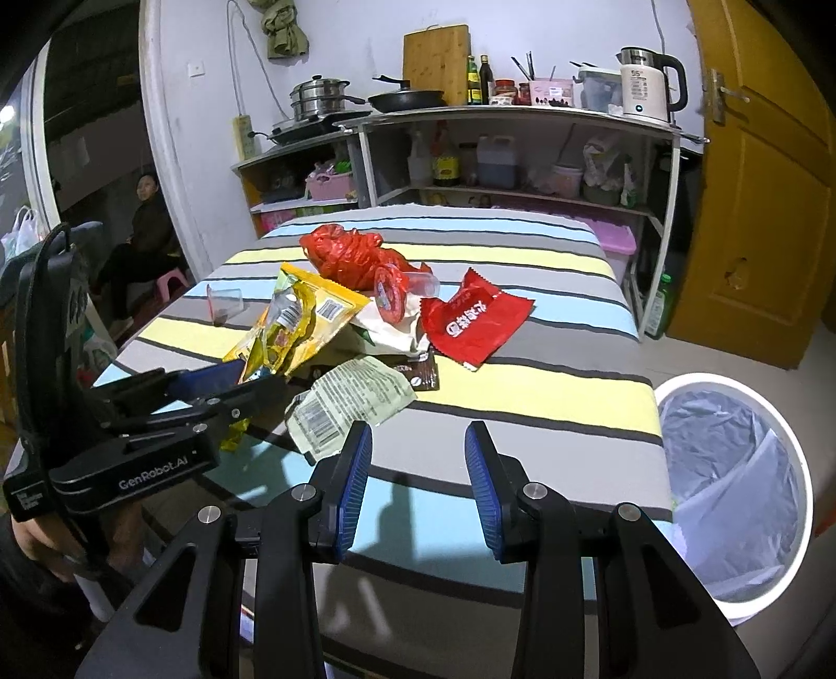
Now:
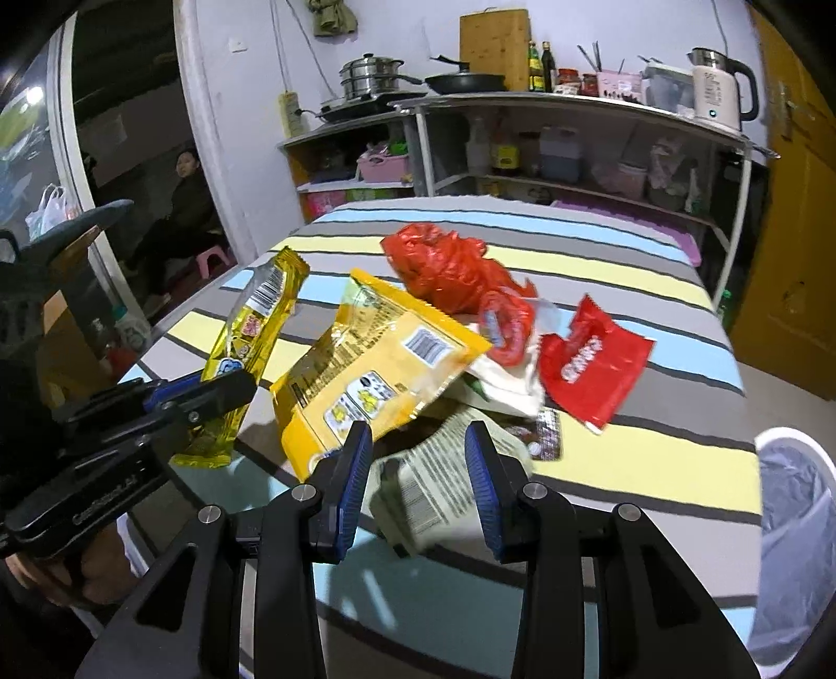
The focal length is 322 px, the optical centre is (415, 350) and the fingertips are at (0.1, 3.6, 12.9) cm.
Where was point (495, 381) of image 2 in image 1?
[380, 331]
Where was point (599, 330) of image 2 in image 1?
[483, 296]
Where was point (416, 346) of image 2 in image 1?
[323, 311]
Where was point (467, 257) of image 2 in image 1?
[362, 245]
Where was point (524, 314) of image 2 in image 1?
[399, 280]
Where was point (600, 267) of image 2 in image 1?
[501, 252]
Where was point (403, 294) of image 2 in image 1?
[316, 277]
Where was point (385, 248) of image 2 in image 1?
[302, 245]
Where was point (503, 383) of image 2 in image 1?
[388, 333]
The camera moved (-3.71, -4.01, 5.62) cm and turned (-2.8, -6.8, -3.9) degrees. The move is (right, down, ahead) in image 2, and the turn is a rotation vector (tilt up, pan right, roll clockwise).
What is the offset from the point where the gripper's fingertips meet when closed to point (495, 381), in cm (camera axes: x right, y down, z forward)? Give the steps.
In image 1: (380, 331)
Lens distortion: small
Without the rotation = (380, 331) rotated by (2.8, 6.8, 3.9) degrees = (420, 314)
Parallax in x = 420 − 495 = -75 px
Pixels from centre = 420 − 415 = 5 px
Depth = (focal length × move right − pixels from centre × move ahead) ÷ parallax = (322 × (-3.71) − 5 × 5.62) ÷ (-75) = (-1194.62 − 28.1) ÷ (-75) = -1222.72 ÷ (-75) = 16.3 cm
Right of the camera = (x − centre x) × depth ÷ focal length = (495 − 415) × 16.3 ÷ 322 = 4.0 cm
Down from the camera = (y − centre y) × depth ÷ focal length = (381 − 350) × 16.3 ÷ 322 = 1.6 cm
Offset = (right, down, depth) − fingertips = (4.0, 1.6, 16.3) − (0.1, 3.6, 12.9) = (3.9, -2.0, 3.4) cm
Between the fingers? no
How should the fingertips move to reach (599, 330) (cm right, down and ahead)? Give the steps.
In image 1: (483, 296)
Lens distortion: too large to triangulate
Depth ≈ 20.5 cm
Right of the camera ≈ 13.3 cm
Down from the camera ≈ -1.5 cm
Offset = (right, down, depth) − fingertips = (13.3, -1.5, 20.5) − (0.1, 3.6, 12.9) = (13.2, -5.1, 7.6) cm
Between the fingers? no
